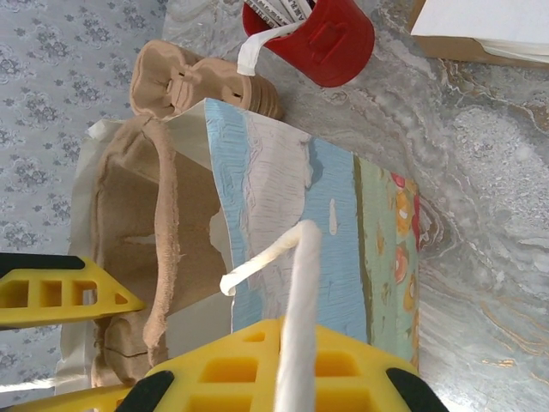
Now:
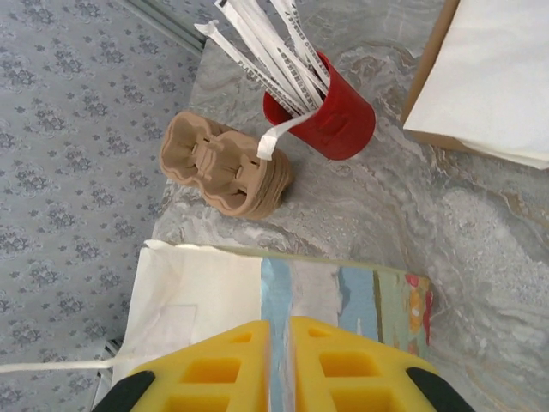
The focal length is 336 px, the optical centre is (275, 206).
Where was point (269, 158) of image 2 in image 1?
[252, 73]
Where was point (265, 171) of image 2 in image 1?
[250, 100]
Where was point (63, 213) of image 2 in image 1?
[32, 169]
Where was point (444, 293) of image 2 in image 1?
[457, 225]
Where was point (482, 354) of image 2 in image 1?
[499, 288]
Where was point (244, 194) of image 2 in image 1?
hidden
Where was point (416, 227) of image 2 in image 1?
[424, 156]
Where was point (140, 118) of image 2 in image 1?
[107, 59]
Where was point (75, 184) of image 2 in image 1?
[41, 137]
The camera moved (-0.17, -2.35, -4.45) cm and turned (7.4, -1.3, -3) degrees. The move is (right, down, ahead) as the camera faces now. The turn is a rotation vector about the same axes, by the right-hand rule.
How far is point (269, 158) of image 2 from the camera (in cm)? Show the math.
In image 1: (252, 73)
Lens distortion: small
Without the rotation = (252, 73) rotated by (-7.4, 1.3, 3) degrees = (266, 120)
Disparity in y = 120 - 158 = -38 px
Pixels from centre = 120 - 206 = -86 px
Depth = (focal length * move down - pixels from centre * move ahead) / disparity = (336 * (-2.35) - (-86) * (-4.45)) / (-38) = (-789.6 - 382.7) / (-38) = -1172.3 / (-38) = 30.8 cm
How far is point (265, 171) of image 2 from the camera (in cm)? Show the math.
In image 1: (250, 100)
Lens distortion: small
Without the rotation = (250, 100) rotated by (-7.4, 1.3, 3) degrees = (263, 145)
Disparity in y = 145 - 171 = -26 px
Pixels from centre = 145 - 206 = -61 px
Depth = (focal length * move down - pixels from centre * move ahead) / disparity = (336 * (-2.35) - (-61) * (-4.45)) / (-26) = (-789.6 - 271.45) / (-26) = -1061.05 / (-26) = 40.8 cm
